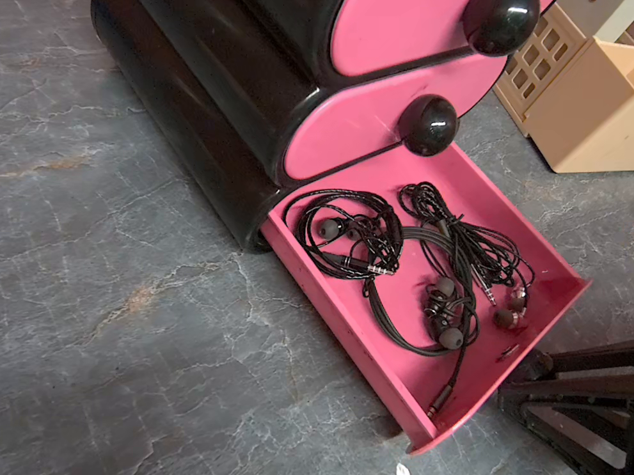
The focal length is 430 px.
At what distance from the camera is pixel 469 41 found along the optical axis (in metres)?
0.210

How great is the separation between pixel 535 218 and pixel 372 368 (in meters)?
0.257

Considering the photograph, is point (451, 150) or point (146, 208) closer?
point (146, 208)

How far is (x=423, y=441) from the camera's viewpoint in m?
0.207

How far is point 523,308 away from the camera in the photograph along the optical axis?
30.5 cm

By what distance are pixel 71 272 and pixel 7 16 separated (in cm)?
21.1

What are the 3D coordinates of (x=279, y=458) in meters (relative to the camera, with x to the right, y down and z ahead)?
(-0.019, 0.106, 0.212)

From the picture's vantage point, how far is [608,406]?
0.663 ft

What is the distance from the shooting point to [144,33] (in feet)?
0.869

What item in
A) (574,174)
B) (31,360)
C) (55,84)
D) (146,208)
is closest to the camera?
(31,360)

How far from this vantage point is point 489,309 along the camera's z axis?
30.4cm

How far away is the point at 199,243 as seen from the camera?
266 mm

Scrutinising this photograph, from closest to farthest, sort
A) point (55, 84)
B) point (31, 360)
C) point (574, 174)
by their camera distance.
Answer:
point (31, 360)
point (55, 84)
point (574, 174)

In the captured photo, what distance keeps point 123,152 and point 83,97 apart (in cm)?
5.3

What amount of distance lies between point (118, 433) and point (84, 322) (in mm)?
57

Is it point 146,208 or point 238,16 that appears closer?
point 238,16

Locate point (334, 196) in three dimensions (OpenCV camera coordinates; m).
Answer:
(0.011, -0.025, 0.298)

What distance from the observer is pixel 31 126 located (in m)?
0.271

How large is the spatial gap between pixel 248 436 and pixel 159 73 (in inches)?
7.94

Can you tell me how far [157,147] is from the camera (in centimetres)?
29.6

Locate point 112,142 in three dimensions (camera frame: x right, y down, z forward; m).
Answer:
(-0.137, -0.059, 0.286)

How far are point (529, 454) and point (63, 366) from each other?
0.271 metres
